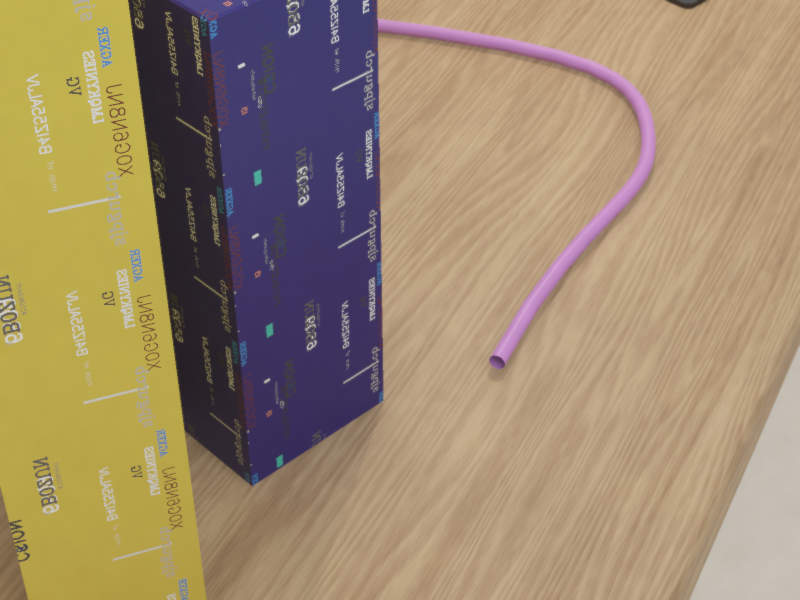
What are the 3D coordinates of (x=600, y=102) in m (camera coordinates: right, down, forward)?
(0.101, -0.100, 0.773)

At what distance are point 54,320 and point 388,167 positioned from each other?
33.7 centimetres

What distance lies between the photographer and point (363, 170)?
0.527 m

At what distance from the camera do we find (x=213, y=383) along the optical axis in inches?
21.72

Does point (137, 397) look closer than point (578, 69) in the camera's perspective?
Yes

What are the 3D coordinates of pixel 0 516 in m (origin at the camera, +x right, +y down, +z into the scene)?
(-0.146, 0.079, 0.557)

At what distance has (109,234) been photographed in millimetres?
401

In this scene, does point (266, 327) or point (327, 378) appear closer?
point (266, 327)

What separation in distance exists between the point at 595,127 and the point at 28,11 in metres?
0.440

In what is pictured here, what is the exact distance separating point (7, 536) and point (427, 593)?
0.153 metres

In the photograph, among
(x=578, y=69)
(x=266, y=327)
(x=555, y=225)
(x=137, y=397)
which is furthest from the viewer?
(x=578, y=69)

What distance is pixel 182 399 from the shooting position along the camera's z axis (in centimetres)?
57.8

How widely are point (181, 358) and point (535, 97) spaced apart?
0.951ft

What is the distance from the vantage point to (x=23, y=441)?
0.433 m

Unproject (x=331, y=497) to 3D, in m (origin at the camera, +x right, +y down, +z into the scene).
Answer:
(-0.025, 0.073, 0.564)

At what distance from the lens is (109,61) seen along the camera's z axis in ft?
1.216

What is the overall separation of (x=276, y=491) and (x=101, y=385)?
0.148 m

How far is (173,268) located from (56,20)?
0.183m

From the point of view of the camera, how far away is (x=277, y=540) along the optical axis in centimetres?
54.8

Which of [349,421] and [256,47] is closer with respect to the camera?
[256,47]

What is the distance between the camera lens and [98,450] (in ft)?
1.460

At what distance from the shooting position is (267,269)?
0.515 metres

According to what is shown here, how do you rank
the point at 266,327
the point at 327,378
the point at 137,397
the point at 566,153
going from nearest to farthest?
the point at 137,397 → the point at 266,327 → the point at 327,378 → the point at 566,153
